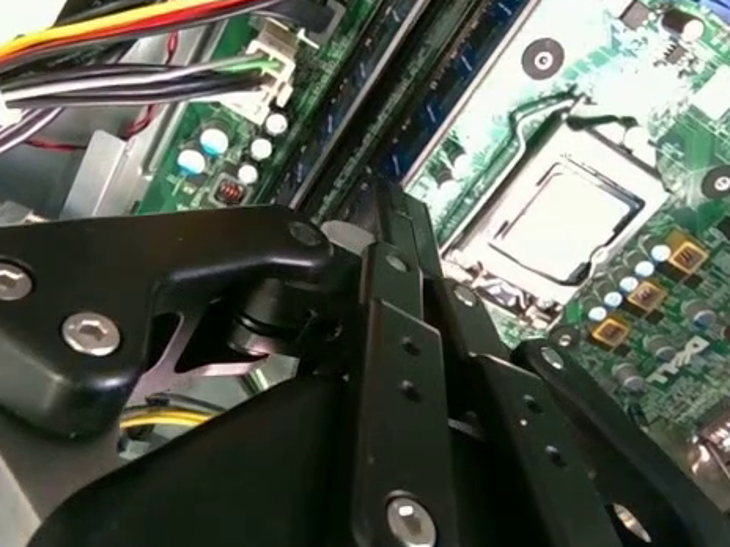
Query: How far does the point at (346, 93) lie from the point of view of this shot?
Result: Approximately 16.0 cm
Query: From where this photo was taken, how far away is the point at (46, 258)?
Result: Approximately 8.1 cm
Query: How far away from the viewer does the point at (564, 282) sit?
Result: Approximately 21.2 cm
Query: From this vantage point, how far off is the point at (556, 124)?
Result: Approximately 18.3 cm
Query: Which sits closer to the camera, the point at (715, 313) or the point at (582, 175), in this frame?
Result: The point at (582, 175)
Query: I need the actual distance from the point at (715, 313) to the point at (46, 258), not the on-screen one.
Result: Approximately 22.0 cm
Query: i need the depth for the point at (158, 332)
Result: Approximately 9.8 cm
Query: Measure the straight-line distance from the point at (582, 175) to the point at (158, 332).
Result: Approximately 14.1 cm
